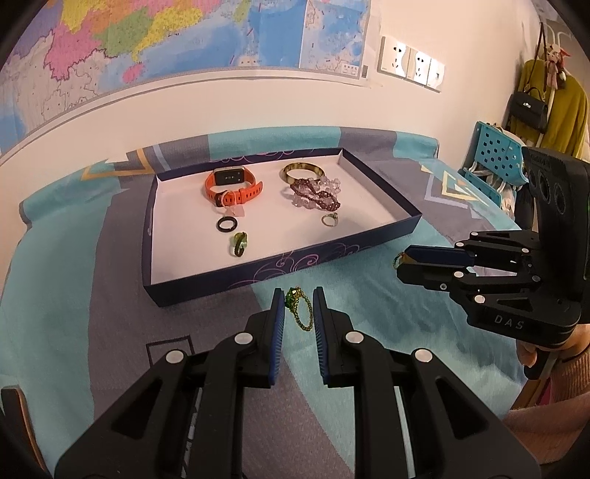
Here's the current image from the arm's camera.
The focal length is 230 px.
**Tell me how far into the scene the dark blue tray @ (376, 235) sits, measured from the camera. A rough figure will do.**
22 cm

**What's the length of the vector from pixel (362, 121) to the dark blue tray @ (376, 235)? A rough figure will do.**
33 cm

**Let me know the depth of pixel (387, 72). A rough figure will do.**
36 cm

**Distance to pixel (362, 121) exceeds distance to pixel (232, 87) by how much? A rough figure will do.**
14 cm

